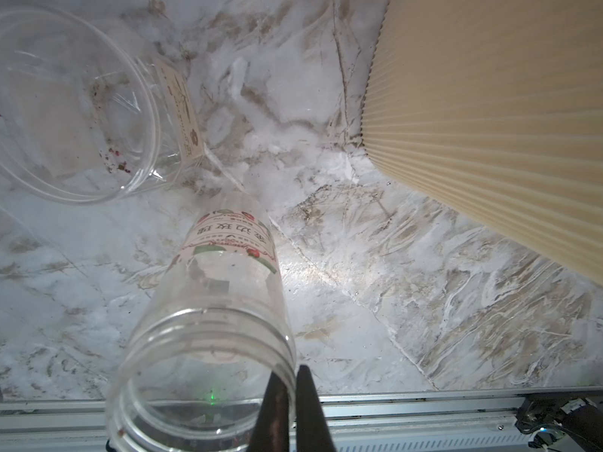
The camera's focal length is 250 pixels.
Is the spot at column 18, row 242 nearer the camera than the spot at column 14, row 397, or is it the reverse? -> the spot at column 18, row 242
How far is the spot at column 66, row 278 from me, looking through this camera? -> 0.247 m
Which of the spot at column 564, row 69 or the spot at column 257, row 184 is the shorter distance from the camera? -> the spot at column 564, row 69
What depth would a depth sensor at the camera report for the spot at column 473, row 176? -> 0.119 m
Has the spot at column 112, row 203 got more than 0.15 m of space between it and the camera? -> yes
What's the 3D distance the spot at column 473, row 176 to the spot at column 564, row 69? -> 0.046 m
